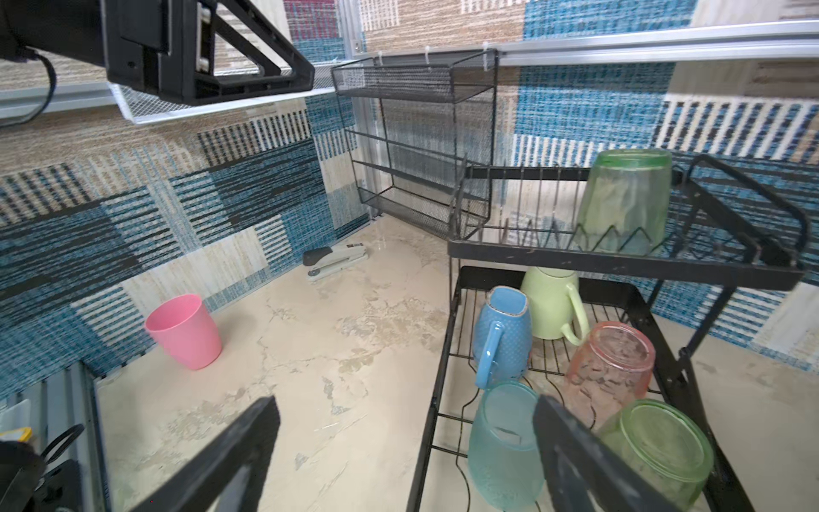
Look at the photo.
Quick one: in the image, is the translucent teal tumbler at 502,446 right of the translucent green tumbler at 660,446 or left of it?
Left
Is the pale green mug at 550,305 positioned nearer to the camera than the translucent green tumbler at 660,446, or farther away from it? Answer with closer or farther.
Farther
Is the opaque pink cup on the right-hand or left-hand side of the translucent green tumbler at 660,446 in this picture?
Left
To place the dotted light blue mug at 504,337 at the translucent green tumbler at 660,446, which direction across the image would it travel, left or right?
Right
